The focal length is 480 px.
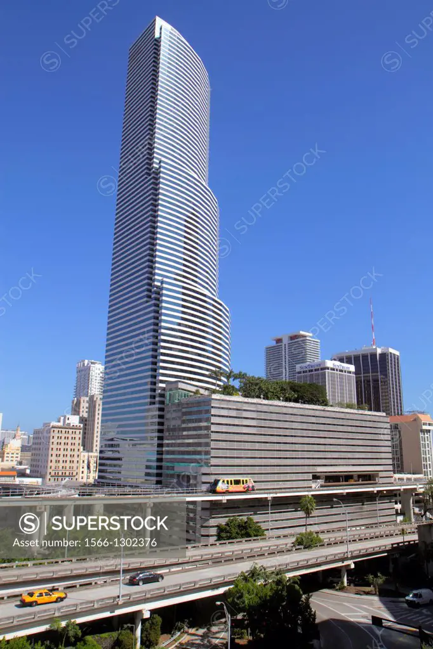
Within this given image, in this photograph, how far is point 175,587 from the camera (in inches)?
2122

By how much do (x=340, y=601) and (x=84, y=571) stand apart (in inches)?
1607

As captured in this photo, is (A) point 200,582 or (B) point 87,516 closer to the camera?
(A) point 200,582

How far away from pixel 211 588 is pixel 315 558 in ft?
70.6

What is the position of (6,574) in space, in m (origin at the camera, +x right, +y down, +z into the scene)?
(-23.35, 27.87, 53.94)

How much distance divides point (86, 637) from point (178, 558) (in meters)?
21.0

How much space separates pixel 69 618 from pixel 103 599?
3.60 m

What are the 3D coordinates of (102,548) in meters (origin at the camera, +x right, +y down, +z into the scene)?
(-18.31, 36.05, 77.88)

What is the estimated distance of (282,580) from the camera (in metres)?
56.7

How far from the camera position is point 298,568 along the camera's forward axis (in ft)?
224

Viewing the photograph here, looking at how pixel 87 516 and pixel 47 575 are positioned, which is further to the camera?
pixel 87 516

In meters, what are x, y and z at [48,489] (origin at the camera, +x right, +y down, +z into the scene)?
(-26.48, 26.08, 76.44)

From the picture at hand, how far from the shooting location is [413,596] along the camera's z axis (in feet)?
237

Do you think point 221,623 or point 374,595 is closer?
point 221,623

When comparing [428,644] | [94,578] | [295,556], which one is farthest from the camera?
[295,556]

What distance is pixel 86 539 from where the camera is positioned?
78125 mm

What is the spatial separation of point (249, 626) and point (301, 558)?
67.3 feet

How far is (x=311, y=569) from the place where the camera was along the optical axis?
70625mm

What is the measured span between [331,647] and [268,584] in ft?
31.1

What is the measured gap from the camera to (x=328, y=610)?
2687 inches

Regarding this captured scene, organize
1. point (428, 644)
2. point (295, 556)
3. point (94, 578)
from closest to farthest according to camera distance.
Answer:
point (428, 644) → point (94, 578) → point (295, 556)

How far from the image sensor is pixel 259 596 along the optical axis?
5366 centimetres

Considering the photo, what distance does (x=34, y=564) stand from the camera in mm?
61969
